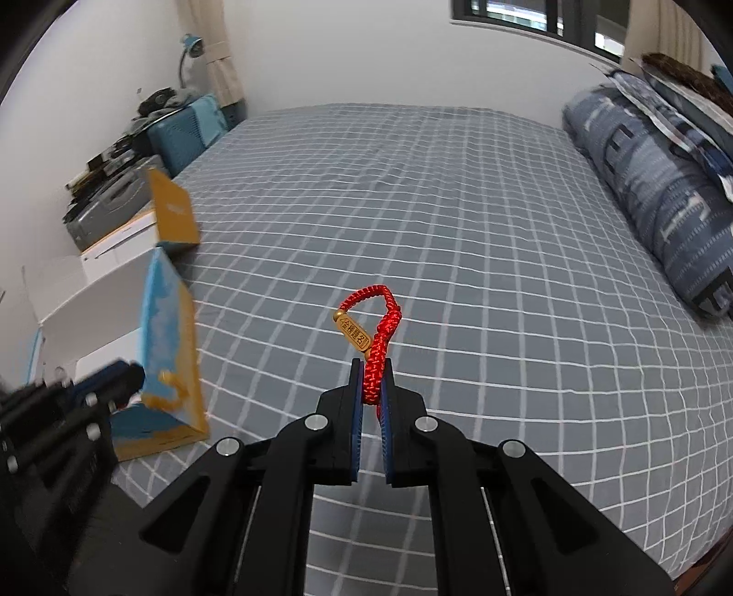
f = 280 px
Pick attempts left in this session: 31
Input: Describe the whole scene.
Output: A dark two-fingered gripper holds a red braided loop over a wide surface covered in grey fabric with white grid lines. On the left are a blue and yellow open-topped box and a pile of cases and other items, and on the right is a stack of folded or rolled bedding. There is a white wall behind, with part of a window at the top right.
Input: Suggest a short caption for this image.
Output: Gripper holding a red braided cord
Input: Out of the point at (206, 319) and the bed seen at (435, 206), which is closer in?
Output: The point at (206, 319), it seems.
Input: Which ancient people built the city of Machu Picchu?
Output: Machu Picchu was built by the Inca.
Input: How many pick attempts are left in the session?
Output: 31 pick attempts
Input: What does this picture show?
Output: A black gripper holds a braided red cord with a gold-coloured piece on it above a grey checked sheet.
